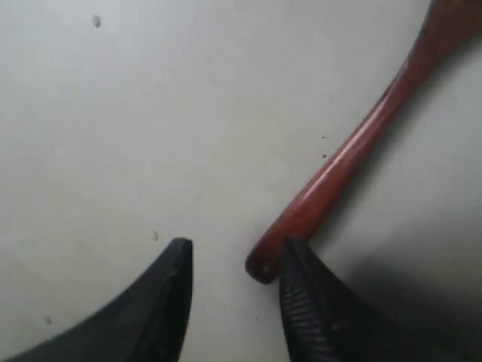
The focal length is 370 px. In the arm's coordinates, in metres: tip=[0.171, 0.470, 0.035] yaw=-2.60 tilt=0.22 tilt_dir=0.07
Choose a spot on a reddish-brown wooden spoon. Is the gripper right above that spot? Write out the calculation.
Reddish-brown wooden spoon: at (453, 23)
Going straight down, the gripper lands at: (253, 223)
Offset right in the picture: about 0.063 m
Offset up in the picture: about 0.078 m
Picture right, in the arm's axes = (cos(yaw), sin(yaw)) = (cos(-2.60), sin(-2.60)) = (-0.857, -0.516)
Picture up, in the arm's axes = (-sin(yaw), cos(yaw)) = (0.516, -0.857)
Move = offset right * picture right + offset up * picture up = 0.063 * (-0.857, -0.516) + 0.078 * (0.516, -0.857) = (-0.014, -0.099) m
New position = tip + move = (0.171, 0.470) + (-0.014, -0.099) = (0.157, 0.371) m
Length of the move = sqrt((-0.014)^2 + (-0.099)^2) = 0.100 m
Lined up (within 0.02 m)? 0.100 >= 0.02, so no
